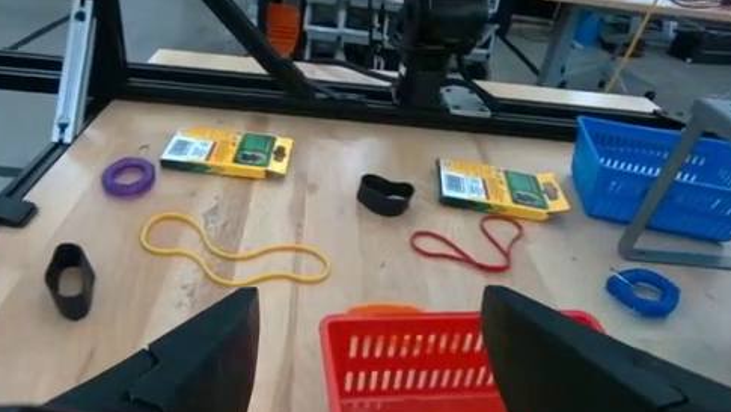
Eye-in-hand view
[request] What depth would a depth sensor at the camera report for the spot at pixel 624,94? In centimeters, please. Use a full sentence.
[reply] The distance from the camera to the spot at pixel 624,94 is 323 cm.
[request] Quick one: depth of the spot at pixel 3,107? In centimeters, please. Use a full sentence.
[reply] Relative to the camera, the spot at pixel 3,107 sits at a depth of 218 cm.
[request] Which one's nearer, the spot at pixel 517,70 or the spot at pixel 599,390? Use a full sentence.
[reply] From the camera's viewpoint, the closer of the spot at pixel 517,70 and the spot at pixel 599,390 is the spot at pixel 599,390.
